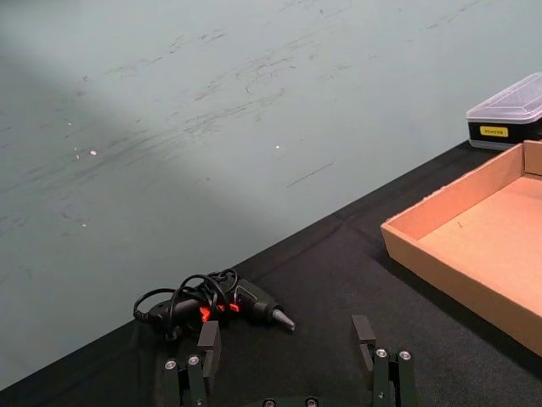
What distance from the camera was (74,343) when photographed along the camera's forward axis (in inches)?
27.73

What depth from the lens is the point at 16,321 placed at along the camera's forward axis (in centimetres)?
65.4

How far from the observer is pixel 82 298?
2.222ft

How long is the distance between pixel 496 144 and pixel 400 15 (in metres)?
0.394

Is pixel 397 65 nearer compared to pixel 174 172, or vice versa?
pixel 174 172

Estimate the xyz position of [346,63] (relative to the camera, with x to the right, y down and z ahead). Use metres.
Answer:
(0.154, -0.288, 0.680)

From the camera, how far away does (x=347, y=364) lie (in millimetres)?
254

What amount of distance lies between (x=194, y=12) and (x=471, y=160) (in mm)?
504

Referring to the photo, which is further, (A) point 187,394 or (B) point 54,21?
(B) point 54,21

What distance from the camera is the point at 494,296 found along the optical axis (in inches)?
8.70

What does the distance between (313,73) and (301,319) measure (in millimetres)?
516

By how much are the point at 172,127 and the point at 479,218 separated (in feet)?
1.680

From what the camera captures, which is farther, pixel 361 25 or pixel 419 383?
pixel 361 25

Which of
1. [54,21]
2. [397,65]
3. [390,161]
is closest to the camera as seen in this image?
[54,21]

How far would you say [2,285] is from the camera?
2.048 feet

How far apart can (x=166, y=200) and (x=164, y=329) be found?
37.9 centimetres

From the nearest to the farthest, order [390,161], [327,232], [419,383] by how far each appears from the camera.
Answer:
[419,383]
[327,232]
[390,161]

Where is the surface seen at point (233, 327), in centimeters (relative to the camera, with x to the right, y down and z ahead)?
(-3.8, 12.3, 33.5)

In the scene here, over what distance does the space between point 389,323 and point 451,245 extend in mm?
108

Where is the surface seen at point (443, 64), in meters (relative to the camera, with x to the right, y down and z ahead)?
(0.392, -0.316, 0.746)

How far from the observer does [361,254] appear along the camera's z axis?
0.362 m

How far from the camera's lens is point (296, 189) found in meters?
0.738

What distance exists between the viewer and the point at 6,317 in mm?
646
